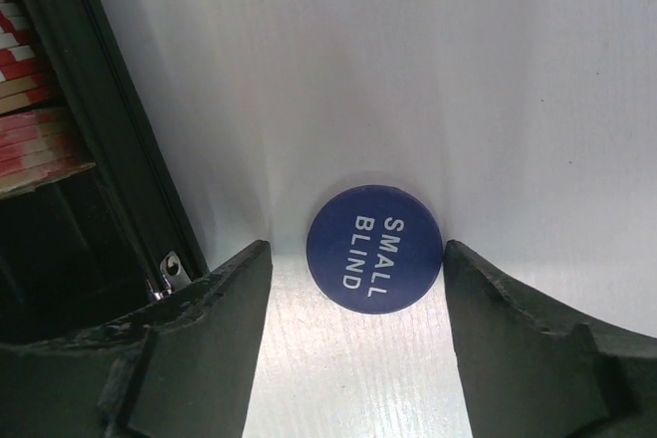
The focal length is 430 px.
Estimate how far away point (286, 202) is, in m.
0.148
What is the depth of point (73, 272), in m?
0.143
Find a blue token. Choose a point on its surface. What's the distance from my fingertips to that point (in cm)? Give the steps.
Where the fingertips would meet: pixel (357, 248), depth ≈ 14.9 cm
Blue token: pixel (375, 249), depth ≈ 14.9 cm
Forward = object depth − fingertip depth = 14.9 − 14.9 = 0.0 cm
Right of the fingertips ≈ 0.6 cm
Down from the fingertips ≈ 0.0 cm
Distance = √(forward² + right² + down²) = √(0.0² + 0.6² + 0.0²) = 0.6 cm
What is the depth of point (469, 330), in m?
0.114
